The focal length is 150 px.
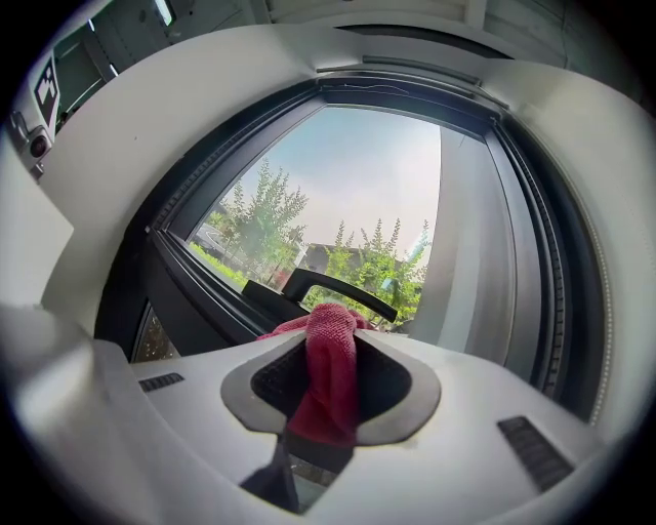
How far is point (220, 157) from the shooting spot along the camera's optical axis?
11.01 inches

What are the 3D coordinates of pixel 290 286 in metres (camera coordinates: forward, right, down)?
(0.169, -0.045, 0.033)

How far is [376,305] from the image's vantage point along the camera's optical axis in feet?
0.501

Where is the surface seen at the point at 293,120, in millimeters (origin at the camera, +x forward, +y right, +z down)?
(413, -125, -461)

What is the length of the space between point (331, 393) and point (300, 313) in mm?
88

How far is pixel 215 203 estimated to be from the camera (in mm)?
326

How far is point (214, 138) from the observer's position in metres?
0.264

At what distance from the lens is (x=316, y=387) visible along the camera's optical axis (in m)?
0.078

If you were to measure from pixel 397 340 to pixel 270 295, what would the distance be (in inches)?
5.32

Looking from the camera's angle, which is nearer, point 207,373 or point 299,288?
point 207,373

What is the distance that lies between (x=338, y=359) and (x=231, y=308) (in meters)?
0.115

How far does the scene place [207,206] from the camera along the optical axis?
30.4 cm

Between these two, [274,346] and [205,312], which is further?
[205,312]

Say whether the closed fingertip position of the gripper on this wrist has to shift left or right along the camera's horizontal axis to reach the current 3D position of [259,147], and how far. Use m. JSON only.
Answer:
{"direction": "left", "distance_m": 0.195}

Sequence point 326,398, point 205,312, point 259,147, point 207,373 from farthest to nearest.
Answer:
point 259,147 > point 205,312 > point 326,398 > point 207,373

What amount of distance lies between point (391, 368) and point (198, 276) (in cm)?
21.3

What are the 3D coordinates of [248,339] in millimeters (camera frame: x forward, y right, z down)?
(111, -68, 69)

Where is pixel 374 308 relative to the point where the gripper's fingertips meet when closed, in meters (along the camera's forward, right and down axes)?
(0.046, 0.052, -0.001)

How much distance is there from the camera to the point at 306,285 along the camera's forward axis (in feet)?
0.556

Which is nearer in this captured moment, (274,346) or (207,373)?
(207,373)

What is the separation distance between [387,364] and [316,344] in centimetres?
4.0

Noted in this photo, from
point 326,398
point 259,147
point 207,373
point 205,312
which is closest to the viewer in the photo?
point 207,373

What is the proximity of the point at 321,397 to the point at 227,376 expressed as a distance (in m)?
0.062

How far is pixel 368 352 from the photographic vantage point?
7.7cm

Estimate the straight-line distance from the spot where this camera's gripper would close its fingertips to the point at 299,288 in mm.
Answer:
70

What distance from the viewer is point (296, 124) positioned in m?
0.438

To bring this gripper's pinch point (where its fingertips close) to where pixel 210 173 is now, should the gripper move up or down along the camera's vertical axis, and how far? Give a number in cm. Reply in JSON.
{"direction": "up", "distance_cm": 24.5}
